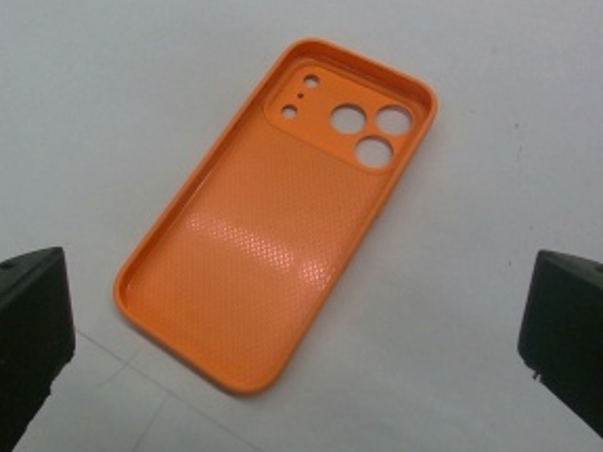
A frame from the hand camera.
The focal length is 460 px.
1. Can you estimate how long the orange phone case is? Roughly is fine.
I'd guess 16 cm.
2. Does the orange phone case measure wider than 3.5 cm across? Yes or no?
yes
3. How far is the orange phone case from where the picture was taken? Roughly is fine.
20 cm or so.
